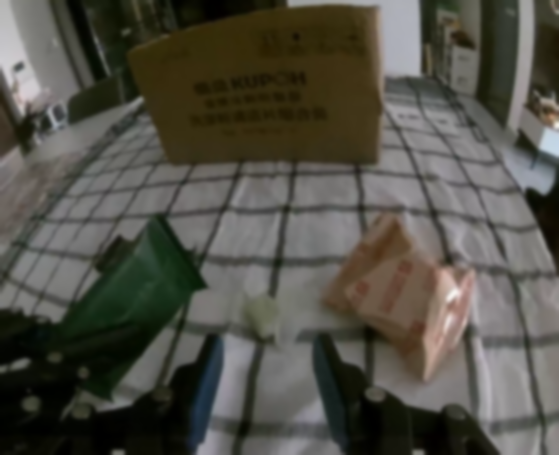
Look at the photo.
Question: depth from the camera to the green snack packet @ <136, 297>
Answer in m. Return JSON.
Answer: {"estimate_m": 0.113}

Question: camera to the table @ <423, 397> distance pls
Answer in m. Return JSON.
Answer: {"estimate_m": 0.108}

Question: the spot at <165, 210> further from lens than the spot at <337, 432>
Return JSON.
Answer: {"estimate": true}

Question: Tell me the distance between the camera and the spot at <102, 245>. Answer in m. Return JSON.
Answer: {"estimate_m": 0.231}

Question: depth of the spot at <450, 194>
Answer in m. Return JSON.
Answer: {"estimate_m": 0.212}

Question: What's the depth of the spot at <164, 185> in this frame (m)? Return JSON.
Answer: {"estimate_m": 0.285}

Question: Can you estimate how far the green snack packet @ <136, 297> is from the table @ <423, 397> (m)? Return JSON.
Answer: {"estimate_m": 0.148}

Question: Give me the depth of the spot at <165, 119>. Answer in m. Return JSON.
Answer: {"estimate_m": 0.263}

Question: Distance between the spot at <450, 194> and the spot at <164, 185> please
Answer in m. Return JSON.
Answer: {"estimate_m": 0.283}

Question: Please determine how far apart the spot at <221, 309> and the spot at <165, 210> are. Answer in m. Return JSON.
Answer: {"estimate_m": 0.130}

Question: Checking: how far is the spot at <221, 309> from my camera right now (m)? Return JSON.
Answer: {"estimate_m": 0.164}

